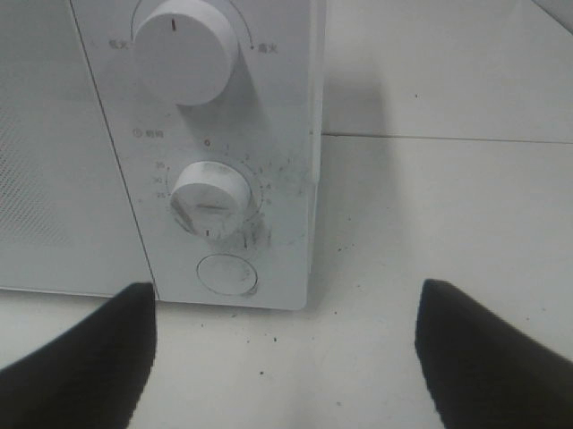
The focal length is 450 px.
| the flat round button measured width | 3.6 cm |
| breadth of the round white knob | 3.5 cm |
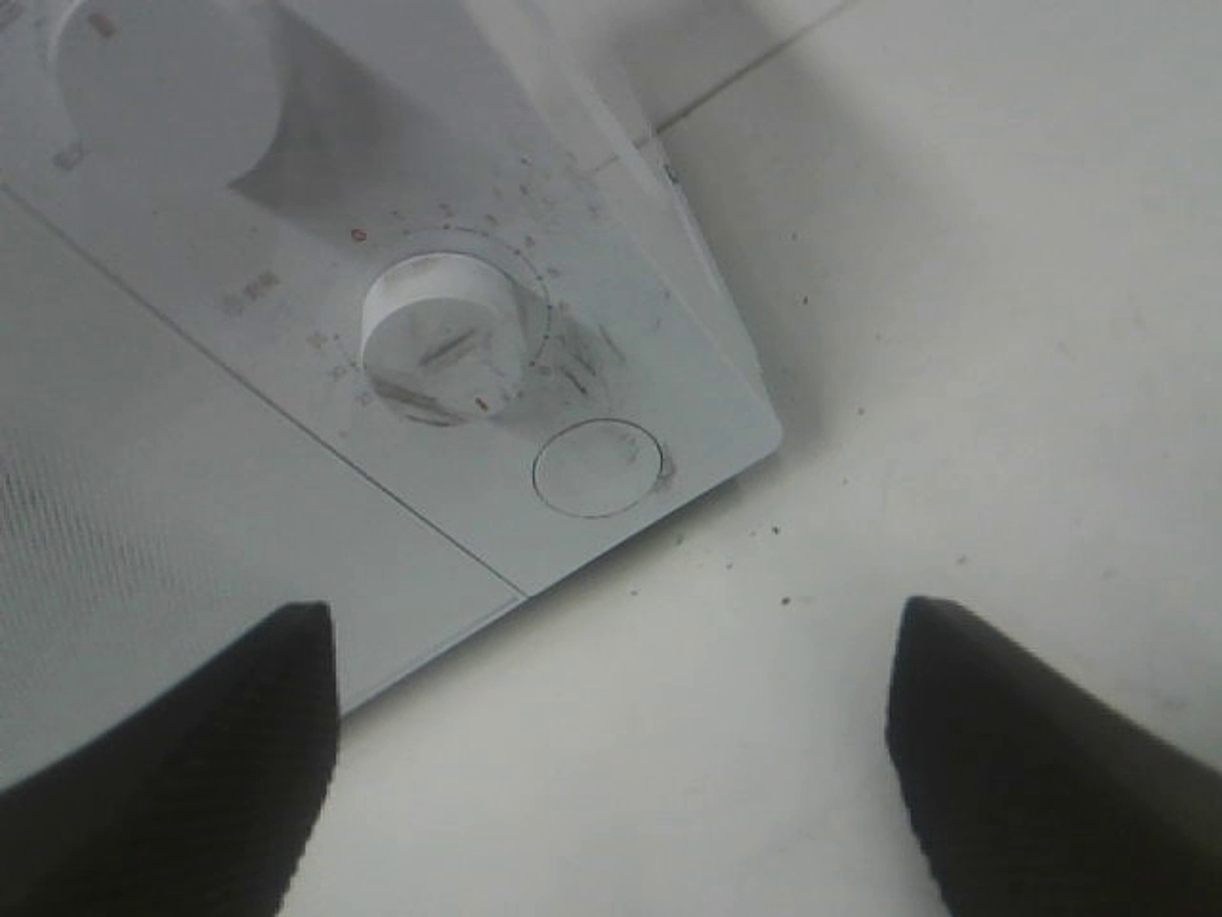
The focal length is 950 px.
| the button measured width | 3.5 cm |
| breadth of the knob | 3.5 cm |
